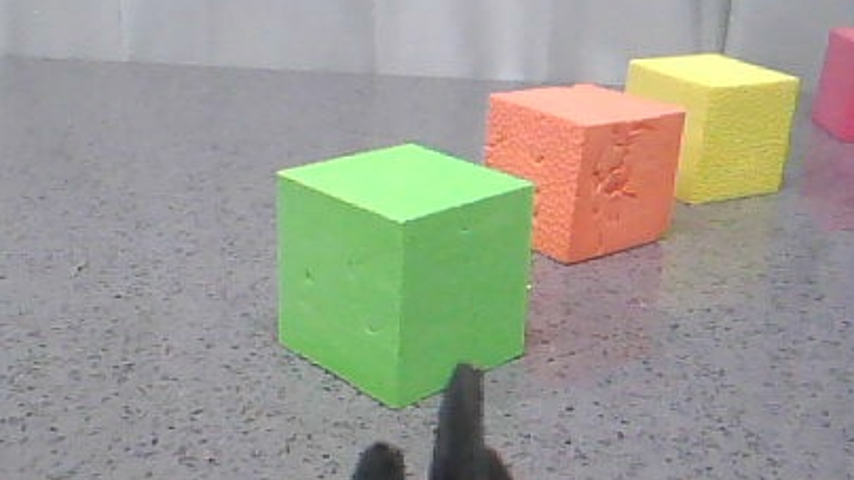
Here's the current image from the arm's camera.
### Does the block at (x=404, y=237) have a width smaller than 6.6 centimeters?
no

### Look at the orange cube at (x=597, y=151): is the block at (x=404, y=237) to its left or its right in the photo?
left

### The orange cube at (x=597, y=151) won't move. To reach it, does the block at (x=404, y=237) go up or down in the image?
up

